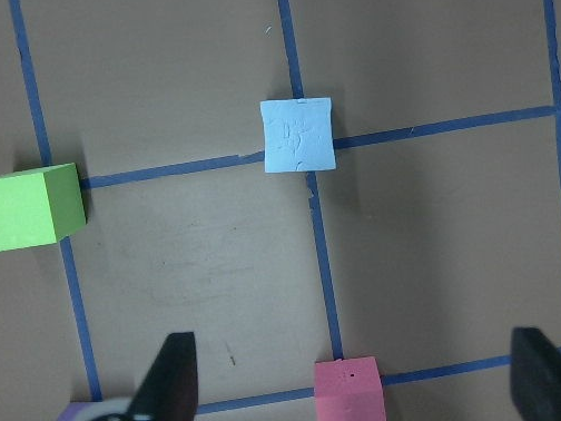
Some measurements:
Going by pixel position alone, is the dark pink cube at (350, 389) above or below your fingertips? Below.
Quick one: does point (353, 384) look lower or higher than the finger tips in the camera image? Lower.
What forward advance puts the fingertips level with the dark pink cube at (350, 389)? Approximately 278 millimeters.
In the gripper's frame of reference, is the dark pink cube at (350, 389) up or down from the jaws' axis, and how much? Down by 182 millimeters.
